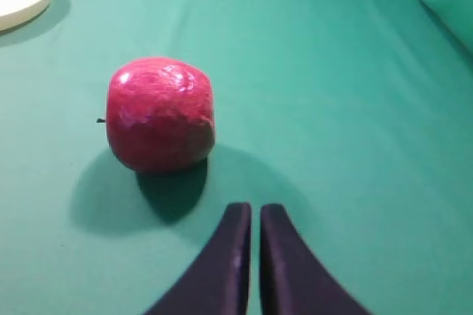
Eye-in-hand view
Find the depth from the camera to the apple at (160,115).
About 27 centimeters from the camera.

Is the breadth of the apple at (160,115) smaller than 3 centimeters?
No

